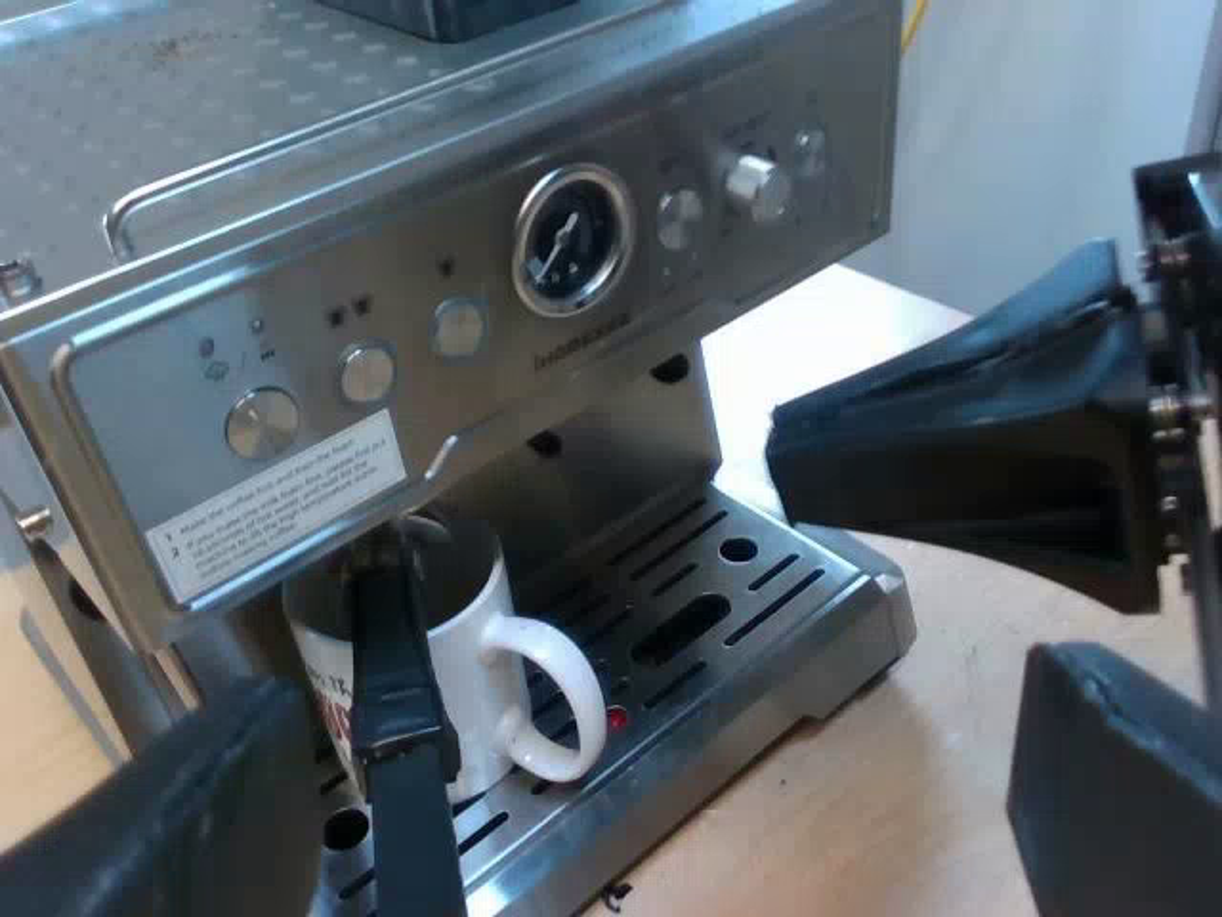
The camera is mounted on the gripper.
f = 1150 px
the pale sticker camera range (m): 0.291
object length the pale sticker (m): 0.068
